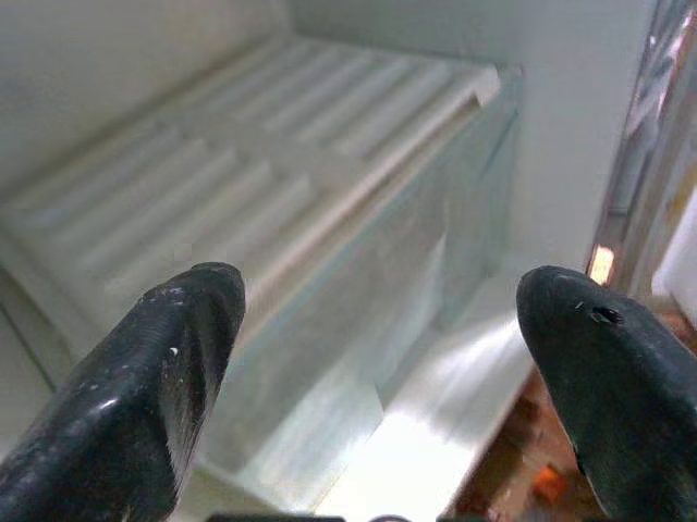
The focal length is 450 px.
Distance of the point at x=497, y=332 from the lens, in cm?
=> 42.0 cm
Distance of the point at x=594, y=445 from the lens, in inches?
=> 3.0 in
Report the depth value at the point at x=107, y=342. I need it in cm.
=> 6.5 cm
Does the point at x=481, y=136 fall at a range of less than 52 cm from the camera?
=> yes
